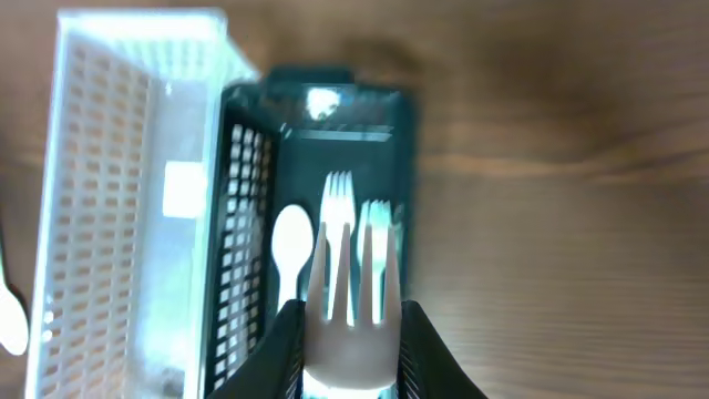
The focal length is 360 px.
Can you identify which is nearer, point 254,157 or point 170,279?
point 254,157

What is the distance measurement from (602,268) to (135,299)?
389mm

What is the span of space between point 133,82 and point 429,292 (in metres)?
0.299

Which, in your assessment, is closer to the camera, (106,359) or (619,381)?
(619,381)

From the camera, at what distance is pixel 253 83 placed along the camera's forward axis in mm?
221

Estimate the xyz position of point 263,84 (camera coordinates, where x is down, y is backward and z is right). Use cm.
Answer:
(-6.9, -21.9, -5.4)

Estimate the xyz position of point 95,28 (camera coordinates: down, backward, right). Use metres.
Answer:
(-0.114, -0.239, -0.172)

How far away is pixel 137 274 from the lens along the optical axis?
12.61 inches

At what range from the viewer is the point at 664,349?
261mm

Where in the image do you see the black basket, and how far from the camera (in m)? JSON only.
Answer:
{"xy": [250, 176], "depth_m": 0.266}

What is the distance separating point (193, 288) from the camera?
315 mm

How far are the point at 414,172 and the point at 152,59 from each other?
22.5 centimetres

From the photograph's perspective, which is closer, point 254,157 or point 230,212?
point 230,212

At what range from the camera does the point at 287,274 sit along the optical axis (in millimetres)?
291

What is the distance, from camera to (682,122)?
26.3cm

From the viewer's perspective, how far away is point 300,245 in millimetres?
293

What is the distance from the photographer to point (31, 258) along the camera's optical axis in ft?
1.130

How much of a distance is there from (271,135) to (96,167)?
13.6 centimetres

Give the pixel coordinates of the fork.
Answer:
(352, 353)
